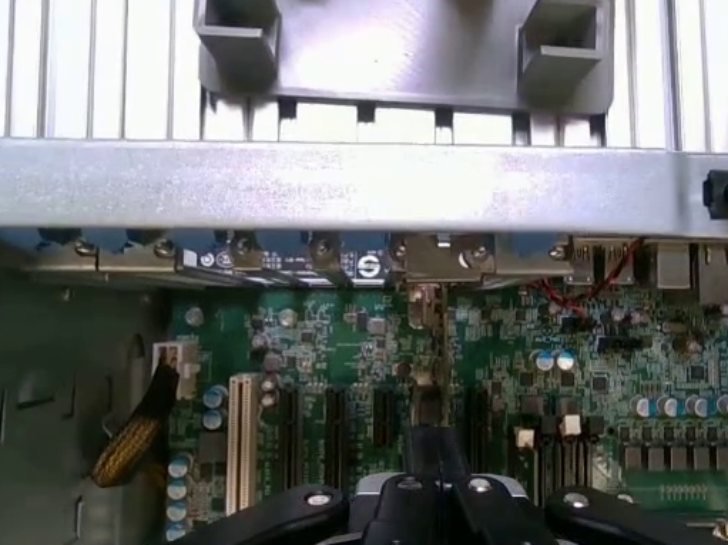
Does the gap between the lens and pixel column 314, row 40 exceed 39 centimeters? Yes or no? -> no
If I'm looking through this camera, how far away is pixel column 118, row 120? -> 28.1 centimeters
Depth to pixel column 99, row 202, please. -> 10.4 centimeters
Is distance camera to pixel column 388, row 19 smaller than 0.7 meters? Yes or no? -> yes
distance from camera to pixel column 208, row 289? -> 25.7 centimeters
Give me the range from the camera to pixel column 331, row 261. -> 14.8 centimeters
